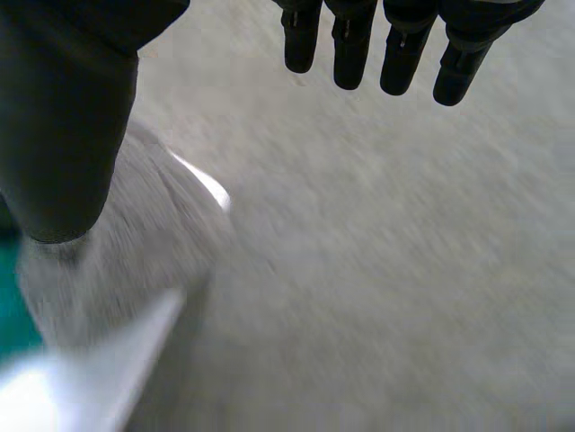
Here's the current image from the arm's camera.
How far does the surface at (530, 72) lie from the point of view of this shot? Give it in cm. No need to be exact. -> 54
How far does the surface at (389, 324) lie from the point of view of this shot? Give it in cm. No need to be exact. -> 70
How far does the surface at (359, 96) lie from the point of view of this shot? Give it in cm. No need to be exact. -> 55
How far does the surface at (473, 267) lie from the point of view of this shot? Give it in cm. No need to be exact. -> 65
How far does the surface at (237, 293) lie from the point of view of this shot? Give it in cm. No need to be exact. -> 69
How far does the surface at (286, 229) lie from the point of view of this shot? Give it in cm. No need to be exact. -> 63
